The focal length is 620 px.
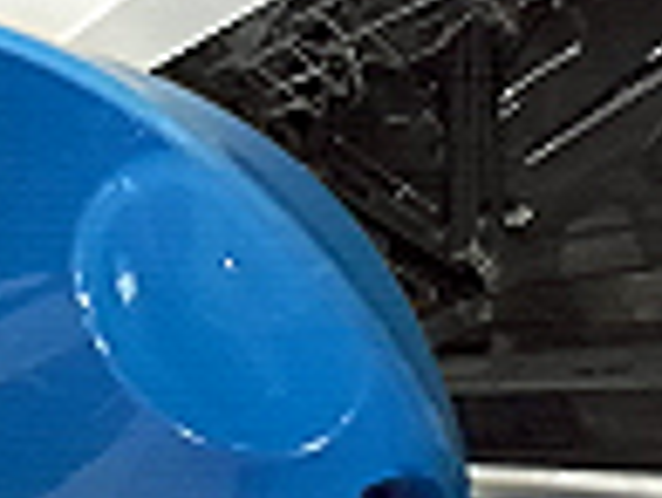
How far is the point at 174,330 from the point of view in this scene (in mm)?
193

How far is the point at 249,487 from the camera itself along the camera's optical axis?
18.8 cm

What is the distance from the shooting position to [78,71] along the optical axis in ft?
0.267

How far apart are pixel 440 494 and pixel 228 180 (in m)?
0.053

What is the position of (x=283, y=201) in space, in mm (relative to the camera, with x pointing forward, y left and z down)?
(83, 6, -6)

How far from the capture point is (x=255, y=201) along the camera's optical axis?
80 millimetres

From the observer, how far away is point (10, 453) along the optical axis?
0.623ft

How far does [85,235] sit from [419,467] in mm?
137

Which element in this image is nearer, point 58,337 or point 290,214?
point 290,214

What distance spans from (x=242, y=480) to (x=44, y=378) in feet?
0.234

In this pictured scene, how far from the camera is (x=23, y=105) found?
0.134 metres

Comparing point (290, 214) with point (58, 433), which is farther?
point (58, 433)

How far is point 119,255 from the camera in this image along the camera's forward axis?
0.190 metres

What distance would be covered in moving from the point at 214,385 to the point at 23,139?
0.090 metres

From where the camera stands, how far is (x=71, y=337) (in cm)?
20.0

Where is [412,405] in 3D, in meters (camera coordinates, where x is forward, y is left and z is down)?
(0.087, -0.011, 0.022)

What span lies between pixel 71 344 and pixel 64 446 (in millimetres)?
32

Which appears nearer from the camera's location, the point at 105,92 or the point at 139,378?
the point at 105,92

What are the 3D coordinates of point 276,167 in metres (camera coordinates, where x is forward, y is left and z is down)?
(0.090, 0.008, -0.012)

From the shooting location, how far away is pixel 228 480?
19.2 centimetres

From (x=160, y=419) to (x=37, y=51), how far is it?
0.477 feet
